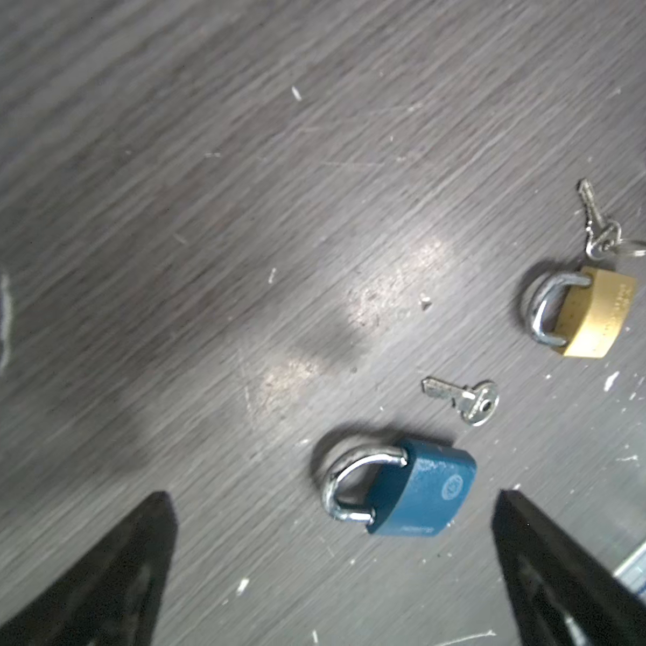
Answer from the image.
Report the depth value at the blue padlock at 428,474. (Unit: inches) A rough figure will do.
5
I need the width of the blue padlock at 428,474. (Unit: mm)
36
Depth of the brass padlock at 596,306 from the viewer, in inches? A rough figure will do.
6
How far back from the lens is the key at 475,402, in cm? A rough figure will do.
15
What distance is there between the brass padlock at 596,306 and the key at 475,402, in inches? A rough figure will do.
2
